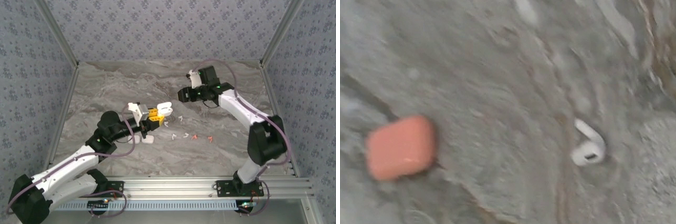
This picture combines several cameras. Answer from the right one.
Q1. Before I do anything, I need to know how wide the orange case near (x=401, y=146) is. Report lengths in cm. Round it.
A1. around 6 cm

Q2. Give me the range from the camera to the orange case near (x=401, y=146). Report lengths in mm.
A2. around 312 mm

